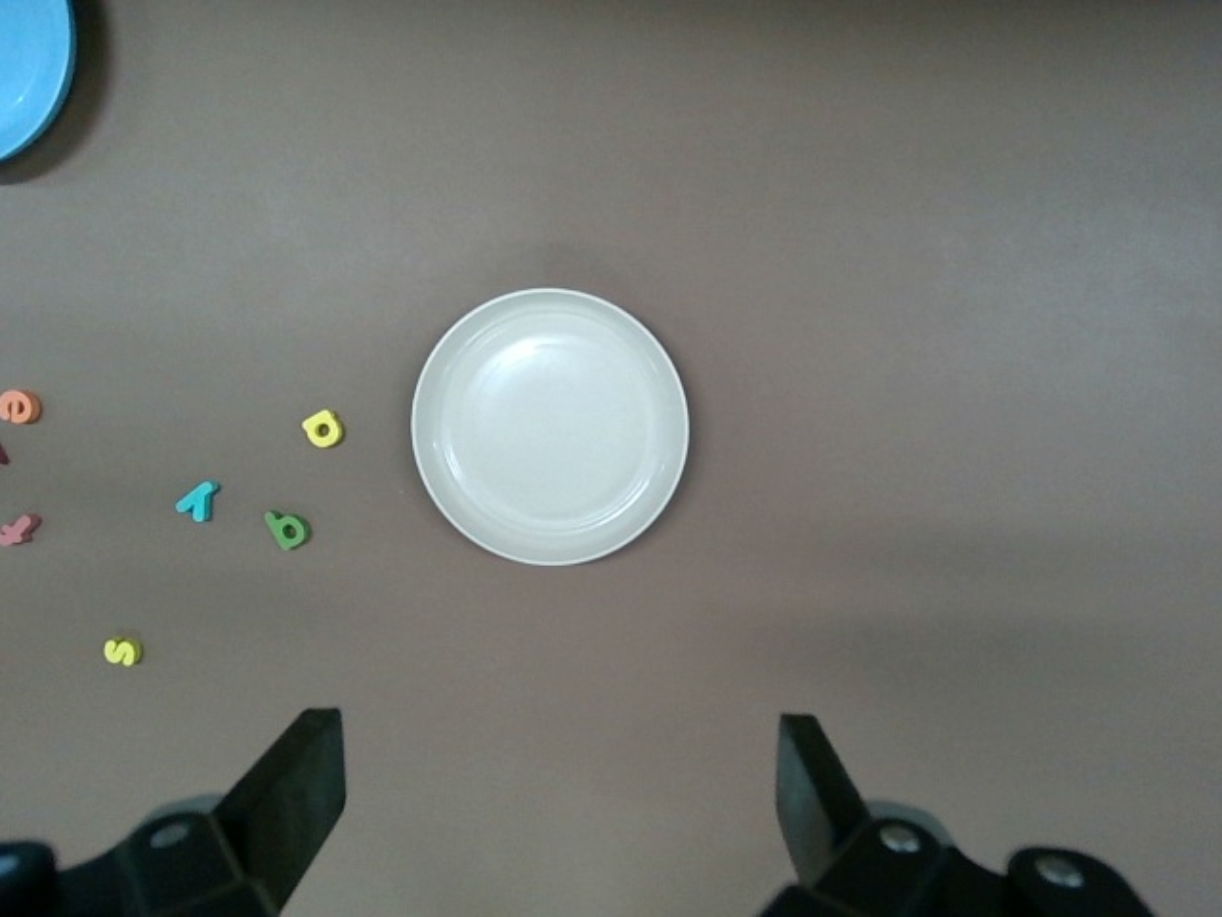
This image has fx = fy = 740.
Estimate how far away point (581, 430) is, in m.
0.545
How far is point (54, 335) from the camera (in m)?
0.559
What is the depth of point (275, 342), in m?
0.552
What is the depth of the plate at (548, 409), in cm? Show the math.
Actual span ≈ 19.9 cm
Edges: (550, 289), (550, 564)
Apparent span = 564 − 289 = 275 px
Distance = focal length × actual span / apparent span = 740 × 19.9 / 275 = 53.5 cm
